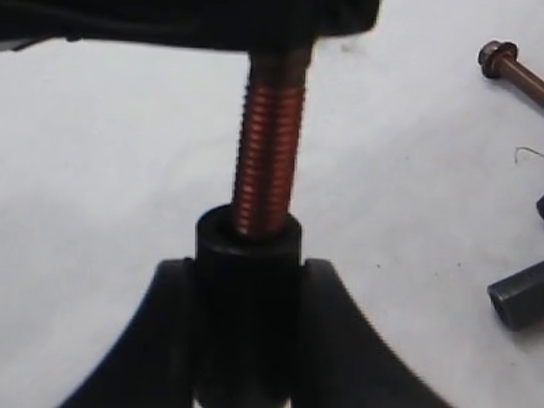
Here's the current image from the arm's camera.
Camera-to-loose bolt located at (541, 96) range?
About 12.1 inches
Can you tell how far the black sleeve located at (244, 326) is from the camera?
About 4.3 inches
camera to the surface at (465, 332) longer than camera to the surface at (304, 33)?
Yes
